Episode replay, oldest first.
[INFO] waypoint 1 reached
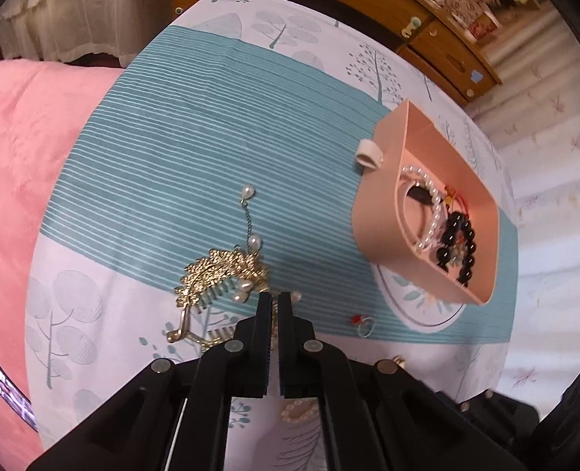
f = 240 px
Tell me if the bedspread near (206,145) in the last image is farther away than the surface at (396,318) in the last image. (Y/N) N
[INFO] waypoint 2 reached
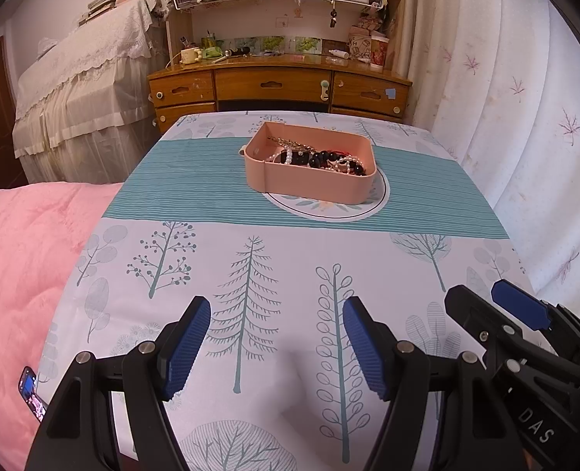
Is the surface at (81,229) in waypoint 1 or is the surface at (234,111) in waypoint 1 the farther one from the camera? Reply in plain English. The surface at (234,111) in waypoint 1, by depth.
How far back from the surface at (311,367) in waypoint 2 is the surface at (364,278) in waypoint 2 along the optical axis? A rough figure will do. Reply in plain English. My estimate is 6 cm.
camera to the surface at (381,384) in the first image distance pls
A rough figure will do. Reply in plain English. Around 6 cm.
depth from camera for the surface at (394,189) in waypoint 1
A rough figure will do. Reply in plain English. Depth: 13 cm.
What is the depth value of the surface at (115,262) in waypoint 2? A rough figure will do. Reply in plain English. That's 23 cm.
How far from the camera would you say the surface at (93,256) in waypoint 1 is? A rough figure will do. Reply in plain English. Around 11 cm.
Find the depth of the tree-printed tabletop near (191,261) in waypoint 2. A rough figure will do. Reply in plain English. About 24 cm.
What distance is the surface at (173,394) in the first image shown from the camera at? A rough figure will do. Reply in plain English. Its depth is about 6 cm.
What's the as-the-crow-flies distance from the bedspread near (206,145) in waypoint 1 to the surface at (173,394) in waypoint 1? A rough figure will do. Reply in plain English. The distance is about 15 cm.
